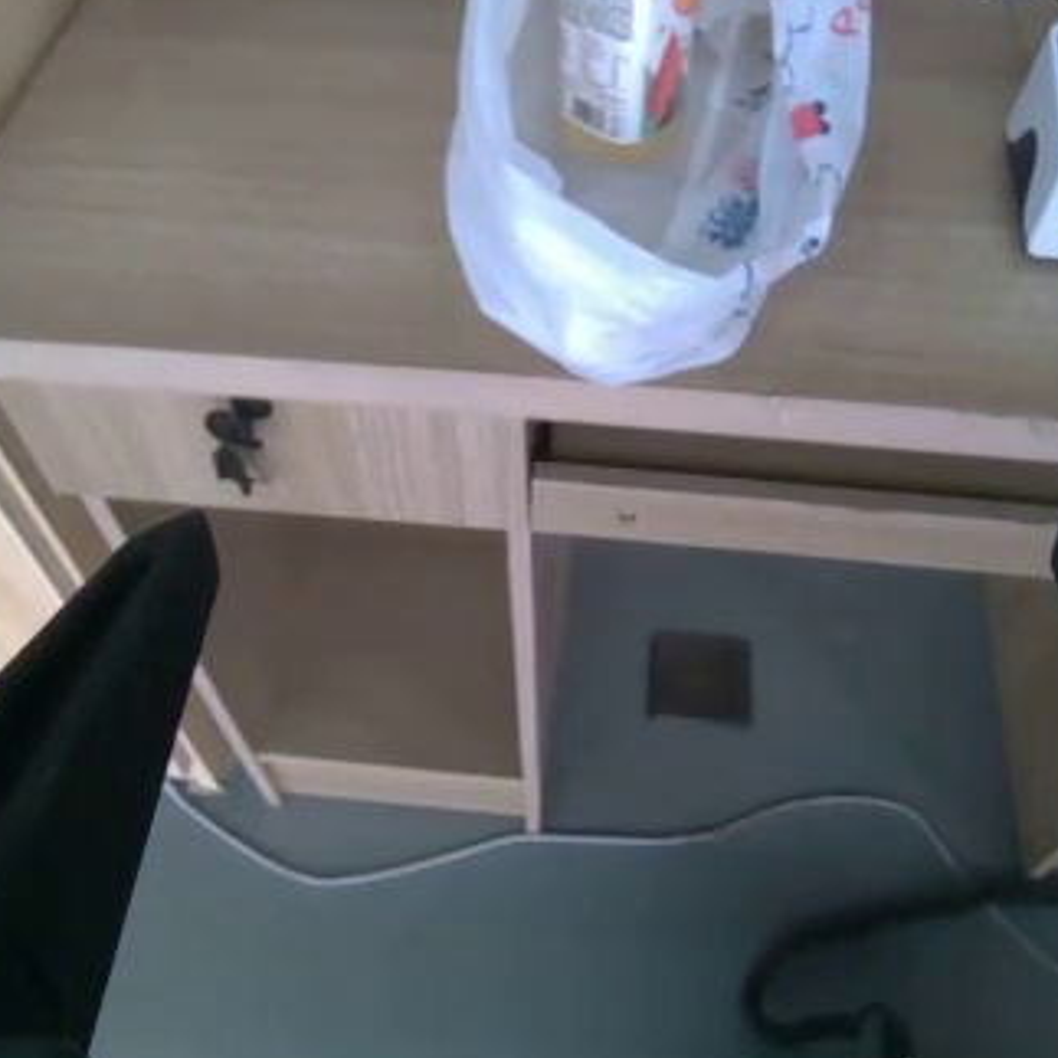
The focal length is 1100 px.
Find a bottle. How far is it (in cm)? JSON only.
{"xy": [650, 31], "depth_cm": 54.9}
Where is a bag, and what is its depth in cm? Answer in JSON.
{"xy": [630, 257], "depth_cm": 44.3}
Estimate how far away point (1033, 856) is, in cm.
109.5
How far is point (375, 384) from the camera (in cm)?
53.7
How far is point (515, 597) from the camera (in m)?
0.754
